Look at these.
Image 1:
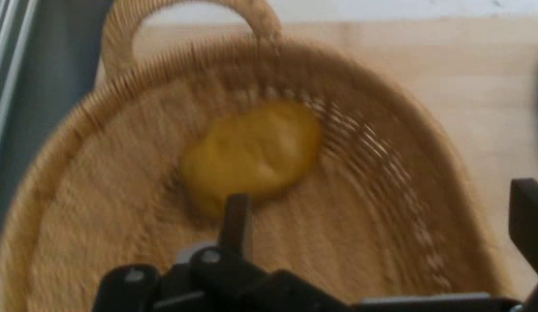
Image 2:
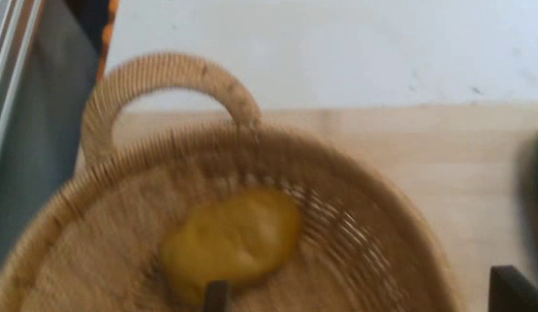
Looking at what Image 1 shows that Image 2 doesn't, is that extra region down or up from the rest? Down.
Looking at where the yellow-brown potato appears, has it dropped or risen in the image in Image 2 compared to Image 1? Dropped.
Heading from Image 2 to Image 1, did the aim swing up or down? Down.
